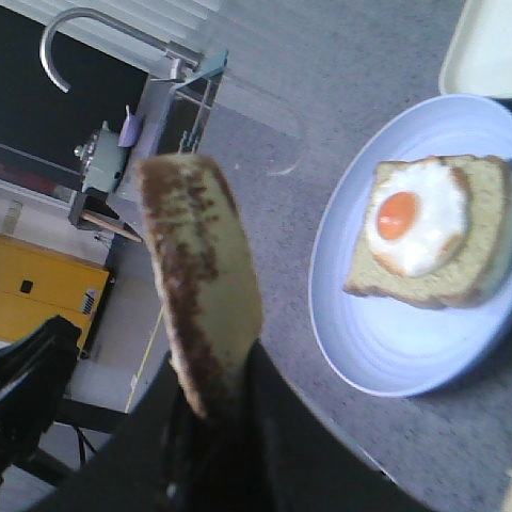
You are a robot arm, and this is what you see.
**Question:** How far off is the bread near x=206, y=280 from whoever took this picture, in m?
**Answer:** Depth: 0.092 metres.

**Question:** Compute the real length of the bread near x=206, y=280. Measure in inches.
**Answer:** Roughly 1.9 inches.

